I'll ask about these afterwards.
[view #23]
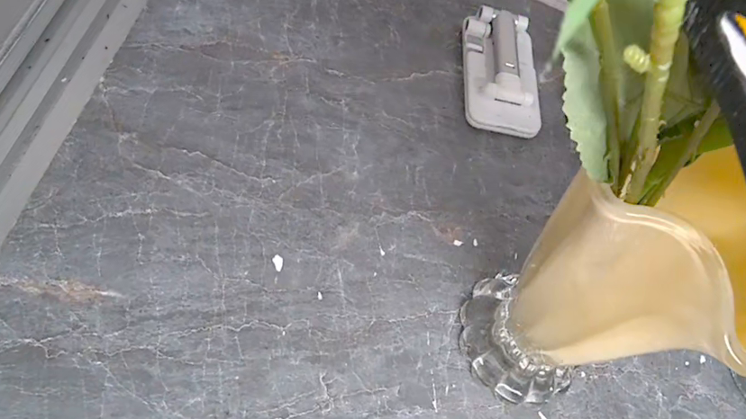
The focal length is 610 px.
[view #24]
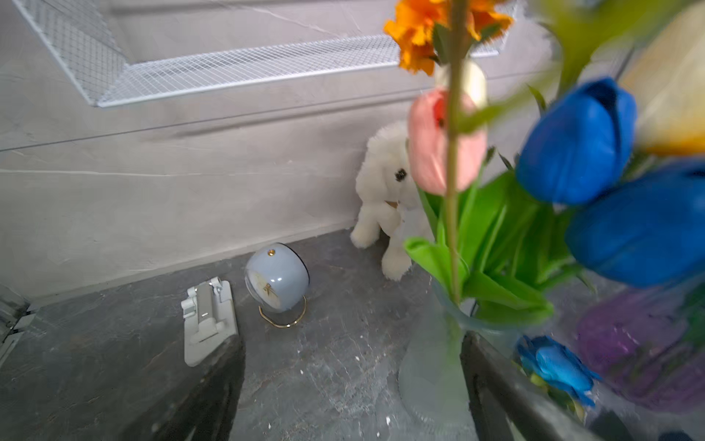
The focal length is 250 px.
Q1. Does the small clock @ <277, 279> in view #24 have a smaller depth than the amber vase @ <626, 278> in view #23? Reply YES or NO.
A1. NO

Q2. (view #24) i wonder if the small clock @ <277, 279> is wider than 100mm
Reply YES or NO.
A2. NO

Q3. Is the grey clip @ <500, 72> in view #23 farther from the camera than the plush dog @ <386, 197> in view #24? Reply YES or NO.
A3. YES

